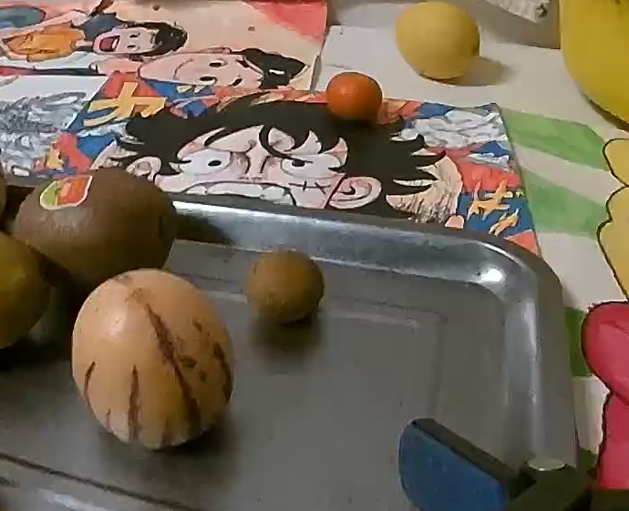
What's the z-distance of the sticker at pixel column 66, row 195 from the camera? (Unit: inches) It's 9.5 in away.
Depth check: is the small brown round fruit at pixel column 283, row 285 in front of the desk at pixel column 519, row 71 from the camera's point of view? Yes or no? yes
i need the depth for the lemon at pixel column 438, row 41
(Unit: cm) It's 44.7 cm away.
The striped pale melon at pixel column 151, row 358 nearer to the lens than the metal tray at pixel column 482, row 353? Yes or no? yes
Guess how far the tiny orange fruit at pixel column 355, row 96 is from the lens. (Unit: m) It's 0.398 m away.
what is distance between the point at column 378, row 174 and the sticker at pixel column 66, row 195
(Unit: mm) Somewhere around 177 mm.
